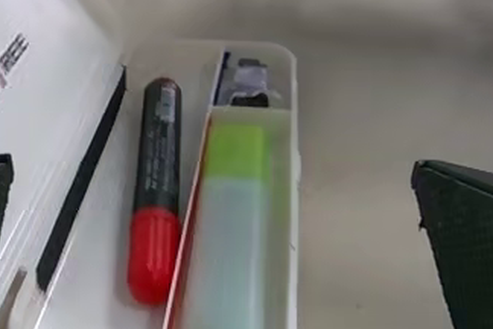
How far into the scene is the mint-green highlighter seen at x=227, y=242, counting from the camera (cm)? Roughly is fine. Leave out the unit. 21
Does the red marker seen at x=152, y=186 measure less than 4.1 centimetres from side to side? yes
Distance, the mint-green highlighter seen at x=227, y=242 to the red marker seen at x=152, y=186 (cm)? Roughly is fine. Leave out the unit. 4
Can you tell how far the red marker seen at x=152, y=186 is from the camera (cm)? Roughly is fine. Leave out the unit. 23
